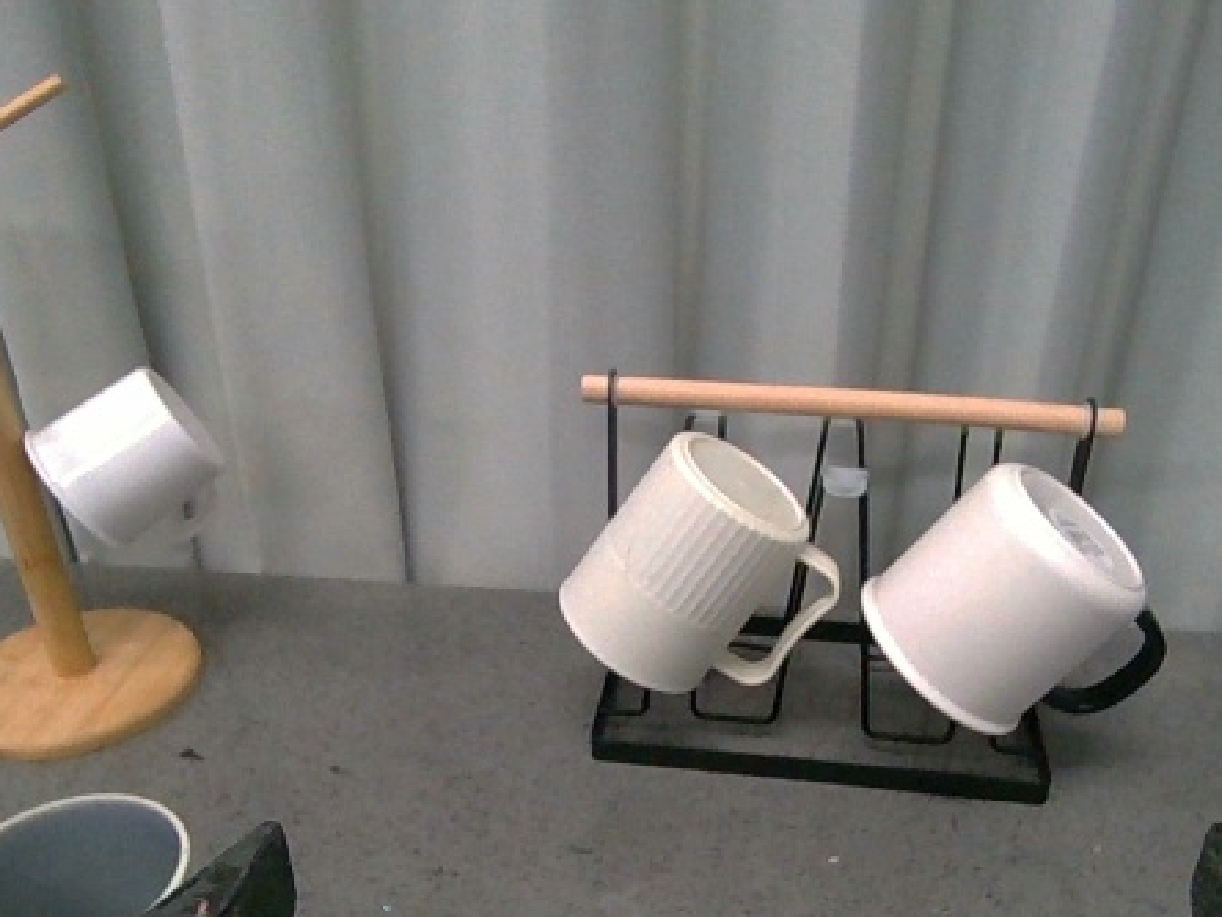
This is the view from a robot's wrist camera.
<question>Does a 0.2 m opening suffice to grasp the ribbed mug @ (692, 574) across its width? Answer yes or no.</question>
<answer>Yes.</answer>
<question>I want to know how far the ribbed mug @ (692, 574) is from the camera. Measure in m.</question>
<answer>0.475</answer>
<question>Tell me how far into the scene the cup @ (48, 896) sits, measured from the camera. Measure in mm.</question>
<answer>385</answer>
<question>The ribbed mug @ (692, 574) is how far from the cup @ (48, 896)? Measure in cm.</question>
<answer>27.5</answer>
